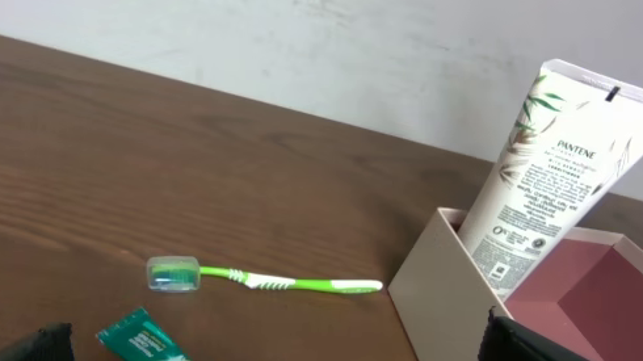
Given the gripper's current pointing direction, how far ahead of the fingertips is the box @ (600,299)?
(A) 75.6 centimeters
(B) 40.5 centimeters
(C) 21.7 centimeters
(C)
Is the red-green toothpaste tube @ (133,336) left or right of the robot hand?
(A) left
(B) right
(A)
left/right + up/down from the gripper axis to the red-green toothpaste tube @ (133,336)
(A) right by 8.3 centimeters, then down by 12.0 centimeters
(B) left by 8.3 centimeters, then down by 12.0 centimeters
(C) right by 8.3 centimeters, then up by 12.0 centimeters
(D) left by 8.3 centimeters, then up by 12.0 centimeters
(B)
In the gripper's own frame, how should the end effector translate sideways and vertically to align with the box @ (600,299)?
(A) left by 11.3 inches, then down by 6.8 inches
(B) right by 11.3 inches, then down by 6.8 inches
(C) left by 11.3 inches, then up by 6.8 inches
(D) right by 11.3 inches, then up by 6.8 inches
(B)
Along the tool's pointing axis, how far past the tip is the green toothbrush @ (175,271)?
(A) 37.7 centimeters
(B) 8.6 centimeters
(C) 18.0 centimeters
(C)
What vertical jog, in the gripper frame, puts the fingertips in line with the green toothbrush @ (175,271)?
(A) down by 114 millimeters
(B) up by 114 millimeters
(A)
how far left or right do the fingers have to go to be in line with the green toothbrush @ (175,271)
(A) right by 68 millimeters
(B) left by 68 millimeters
(B)
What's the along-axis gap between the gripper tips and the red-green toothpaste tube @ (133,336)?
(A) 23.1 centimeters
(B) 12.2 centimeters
(B)
